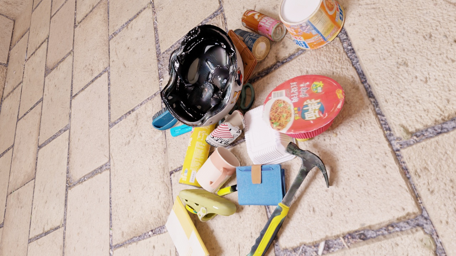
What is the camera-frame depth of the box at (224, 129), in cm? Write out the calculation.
Edges: (209, 144), (242, 113)
Real size parallel to the image plane ~ 12.7 cm
Apparent size = sqrt((242 - 209)**2 + (144 - 113)**2) = 45 px
Focal length ~ 330 px
Depth = focal length * real size / apparent size = 330 * 12.7 / 45 = 93.1 cm
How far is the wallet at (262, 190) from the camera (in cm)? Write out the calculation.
Edges: (236, 184), (285, 184)
Real size parallel to the image plane ~ 12.5 cm
Apparent size = 285 - 236 = 49 px
Depth = focal length * real size / apparent size = 330 * 12.5 / 49 = 84.2 cm
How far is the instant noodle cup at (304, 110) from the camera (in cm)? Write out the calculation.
Edges: (263, 103), (344, 103)
Real size parallel to the image plane ~ 19.2 cm
Apparent size = 344 - 263 = 81 px
Depth = focal length * real size / apparent size = 330 * 19.2 / 81 = 78.2 cm
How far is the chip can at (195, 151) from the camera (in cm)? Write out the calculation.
Edges: (205, 126), (190, 185)
Real size parallel to the image plane ~ 18.6 cm
Apparent size = sqrt((205 - 190)**2 + (185 - 126)**2) = 61 px
Depth = focal length * real size / apparent size = 330 * 18.6 / 61 = 100.6 cm
